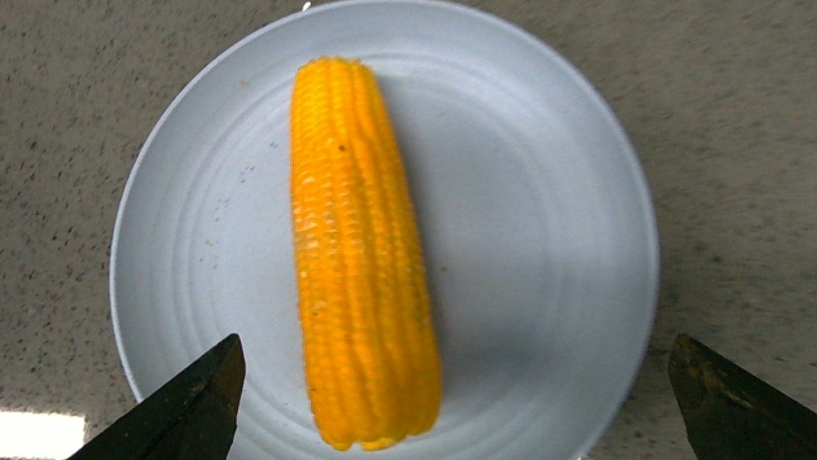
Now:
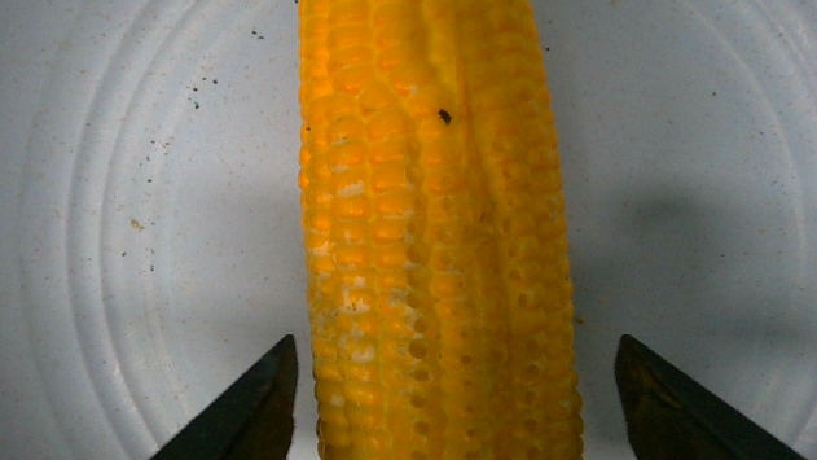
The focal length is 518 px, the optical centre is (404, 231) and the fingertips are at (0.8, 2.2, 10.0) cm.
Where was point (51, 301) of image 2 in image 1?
[162, 283]
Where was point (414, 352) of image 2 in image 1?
[331, 237]
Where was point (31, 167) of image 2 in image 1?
[160, 213]
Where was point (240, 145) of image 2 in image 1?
[263, 198]
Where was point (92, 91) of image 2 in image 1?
[193, 176]
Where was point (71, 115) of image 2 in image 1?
[182, 188]
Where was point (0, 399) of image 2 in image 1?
[134, 330]
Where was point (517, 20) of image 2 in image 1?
[372, 112]
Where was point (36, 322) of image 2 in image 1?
[154, 293]
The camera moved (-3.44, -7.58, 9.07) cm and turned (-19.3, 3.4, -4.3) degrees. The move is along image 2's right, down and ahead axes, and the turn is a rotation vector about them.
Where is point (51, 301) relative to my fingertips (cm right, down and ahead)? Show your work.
Same point in image 1: (162, 283)
Lens distortion: small
Without the rotation = (162, 283) rotated by (19.3, -3.4, 4.3) degrees = (119, 84)
Disparity in y = 84 - 301 = -217 px
Pixels from centre = 84 - 231 = -147 px
Depth = (focal length * move down - pixels from centre * move ahead) / disparity = (518 * (-7.58) - (-147) * 9.07) / (-217) = (-3926.44 - (-1333.29)) / (-217) = -2593.15 / (-217) = 12.0 cm
Right of the camera = (x - centre x) * depth / focal length = (51 - 404) * 12.0 / 518 = -8.2 cm
Down from the camera = (y - centre y) * depth / focal length = (301 - 231) * 12.0 / 518 = 1.6 cm
From the fingertips = (right, down, depth) - fingertips = (-8.2, 1.6, 12.0) - (0.8, 2.2, 10.0) = (-9.0, -0.6, 2.0) cm
Is that point where the fingertips would close? no
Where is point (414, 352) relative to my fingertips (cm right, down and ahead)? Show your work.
Same point in image 1: (331, 237)
Lens distortion: small
Without the rotation = (331, 237) rotated by (19.3, -3.4, 4.3) degrees = (301, 48)
Disparity in y = 48 - 352 = -304 px
Pixels from centre = 48 - 231 = -183 px
Depth = (focal length * move down - pixels from centre * move ahead) / disparity = (518 * (-7.58) - (-183) * 9.07) / (-304) = (-3926.44 - (-1659.81)) / (-304) = -2266.63 / (-304) = 7.5 cm
Right of the camera = (x - centre x) * depth / focal length = (414 - 404) * 7.5 / 518 = 0.1 cm
Down from the camera = (y - centre y) * depth / focal length = (352 - 231) * 7.5 / 518 = 1.8 cm
From the fingertips = (right, down, depth) - fingertips = (0.1, 1.8, 7.5) - (0.8, 2.2, 10.0) = (-0.7, -0.4, -2.5) cm
Is that point where the fingertips would close? maybe
